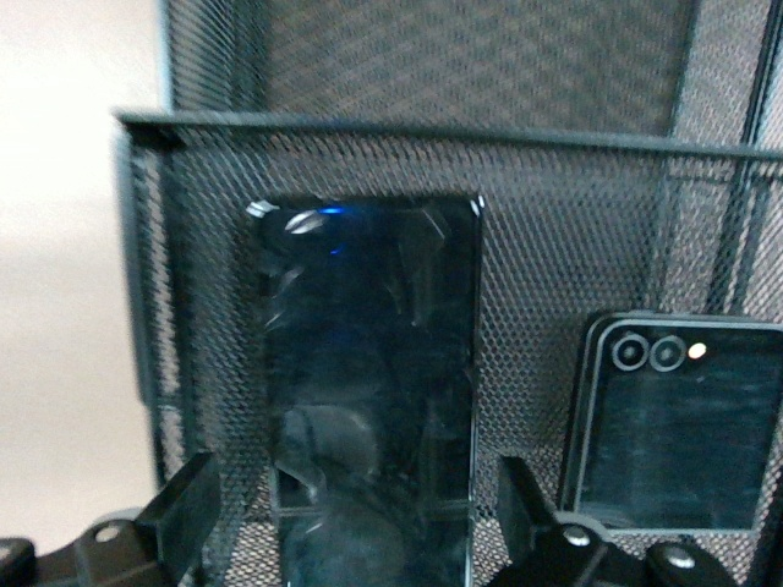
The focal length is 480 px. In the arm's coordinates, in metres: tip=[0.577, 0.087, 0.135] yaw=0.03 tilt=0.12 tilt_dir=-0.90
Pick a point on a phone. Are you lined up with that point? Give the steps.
Phone: pixel (675, 410)
Spot straight below the gripper: (363, 465)
Error right in the image ≈ 0.110 m
Error up in the image ≈ 0.017 m
Image right, in the arm's axes = (cos(yaw), sin(yaw)) = (cos(0.03), sin(0.03)) = (1.000, 0.030)
Image up, in the arm's axes = (-sin(yaw), cos(yaw)) = (-0.030, 1.000)
Move = error right × image right + error up × image up = 0.110 × (1.000, 0.030) + 0.017 × (-0.030, 1.000) = (0.109, 0.020) m
Target = tip + move = (0.577, 0.087) + (0.109, 0.020) = (0.686, 0.107) m
Length of the move = √(0.109² + 0.020²) = 0.111 m
Lined up (within 0.02 m)? 0.111 ≥ 0.02, so no
